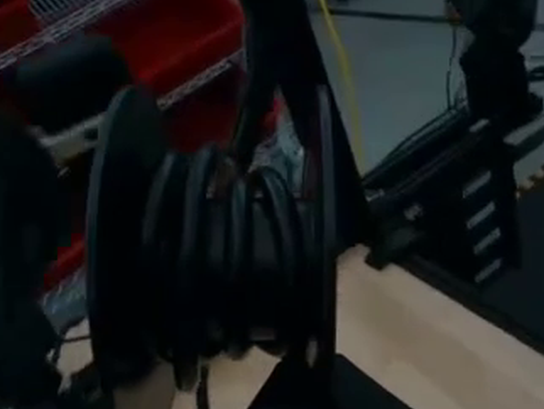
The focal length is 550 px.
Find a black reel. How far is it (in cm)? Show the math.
Location: (212, 239)
Endpoints: (88, 267), (335, 267)
Size in the image = 335 - 88 = 247 px
Real size ~ 4.2 cm
Distance from the camera = focal length * real size / size in the image = 550 * 4.2 / 247 = 9.4 cm
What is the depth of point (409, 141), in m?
0.675
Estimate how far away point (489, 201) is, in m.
0.656
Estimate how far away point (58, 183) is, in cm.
21.4
